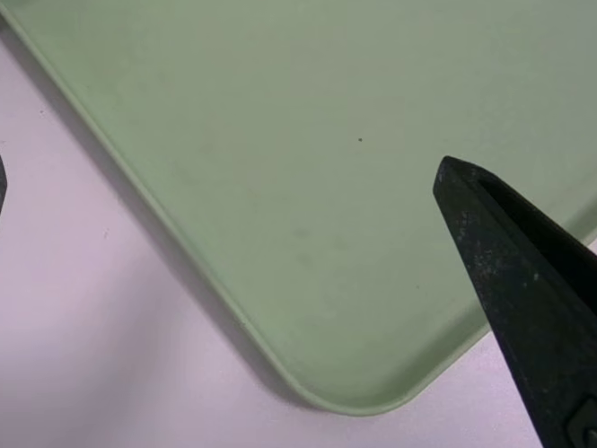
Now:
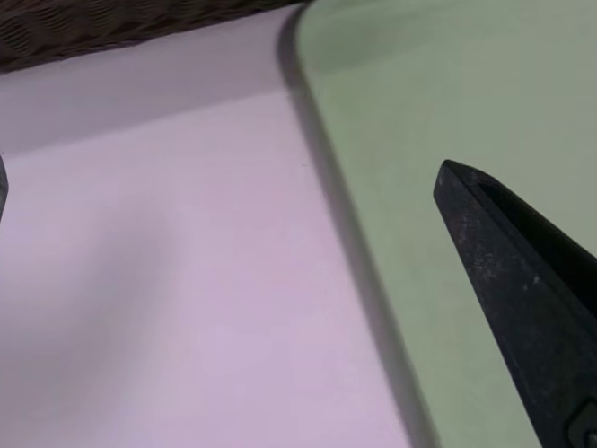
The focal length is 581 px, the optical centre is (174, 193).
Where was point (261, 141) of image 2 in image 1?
out of view
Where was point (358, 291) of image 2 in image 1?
[138, 219]
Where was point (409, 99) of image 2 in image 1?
out of view
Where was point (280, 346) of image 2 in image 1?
[77, 310]
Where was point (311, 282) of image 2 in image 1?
[87, 231]
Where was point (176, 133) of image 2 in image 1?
out of view
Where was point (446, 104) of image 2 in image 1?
out of view
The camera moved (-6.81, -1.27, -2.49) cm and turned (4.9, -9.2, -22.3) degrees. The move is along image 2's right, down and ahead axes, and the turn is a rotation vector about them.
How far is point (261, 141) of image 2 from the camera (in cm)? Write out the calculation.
Match in image 1: out of view, so can't triangulate
Depth: about 29.1 cm
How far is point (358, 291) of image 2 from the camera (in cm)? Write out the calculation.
Match in image 1: (138, 219)
Lens distortion: small
Corrected for the turn = (138, 219) rotated by (-4.9, 9.2, 22.3) degrees = (212, 270)
Shift in x = 212 - 358 = -146 px
Pixels from centre = 212 - 174 = 38 px
Depth = (focal length * move right - pixels from centre * move ahead) / shift = (581 * (-6.81) - 38 * (-2.49)) / (-146) = (-3956.61 - (-94.62)) / (-146) = -3861.99 / (-146) = 26.5 cm
